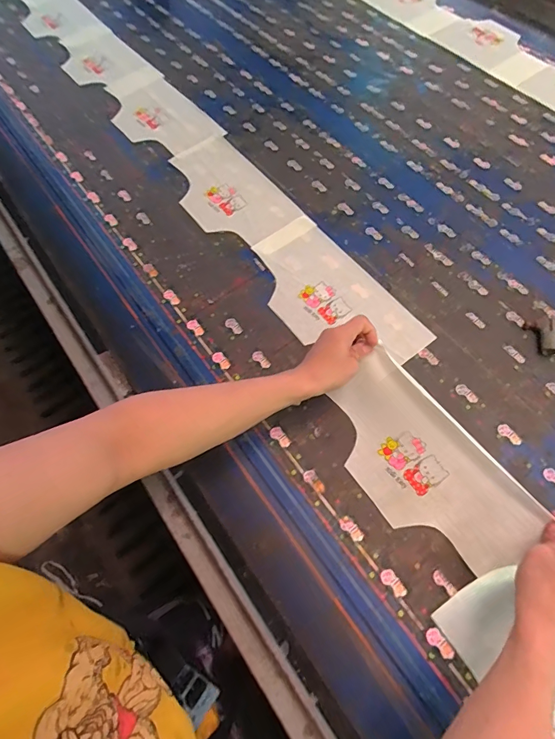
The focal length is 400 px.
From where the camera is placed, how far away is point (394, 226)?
2.344 ft

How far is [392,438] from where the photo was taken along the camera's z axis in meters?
0.538

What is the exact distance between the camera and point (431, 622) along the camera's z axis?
46.4 centimetres

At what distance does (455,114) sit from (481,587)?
0.886 m

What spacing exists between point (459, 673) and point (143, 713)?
1.093ft

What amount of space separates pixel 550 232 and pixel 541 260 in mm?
71

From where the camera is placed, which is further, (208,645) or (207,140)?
(207,140)

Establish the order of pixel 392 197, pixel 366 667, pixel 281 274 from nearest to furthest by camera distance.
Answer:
pixel 366 667, pixel 281 274, pixel 392 197

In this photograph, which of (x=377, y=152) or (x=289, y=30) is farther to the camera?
(x=289, y=30)

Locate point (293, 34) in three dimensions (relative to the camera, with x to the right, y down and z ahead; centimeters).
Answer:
(4.1, -85.1, 100.8)

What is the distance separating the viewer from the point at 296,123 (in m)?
0.853

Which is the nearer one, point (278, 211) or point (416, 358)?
point (416, 358)

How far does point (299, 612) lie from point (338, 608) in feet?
0.157

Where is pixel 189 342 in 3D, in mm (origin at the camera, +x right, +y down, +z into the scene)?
(-140, -43, 634)

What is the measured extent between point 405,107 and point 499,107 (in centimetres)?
19.6

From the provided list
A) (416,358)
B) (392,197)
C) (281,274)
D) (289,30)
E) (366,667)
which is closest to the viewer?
(366,667)

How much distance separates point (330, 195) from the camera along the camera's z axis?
0.753 metres

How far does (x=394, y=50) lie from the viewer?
0.955 metres

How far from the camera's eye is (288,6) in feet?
3.472

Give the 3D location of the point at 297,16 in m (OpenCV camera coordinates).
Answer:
(0.053, -0.926, 1.041)

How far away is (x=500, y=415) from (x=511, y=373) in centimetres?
7.1

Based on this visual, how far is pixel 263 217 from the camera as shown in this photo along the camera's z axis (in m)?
0.725

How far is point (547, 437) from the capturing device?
542mm
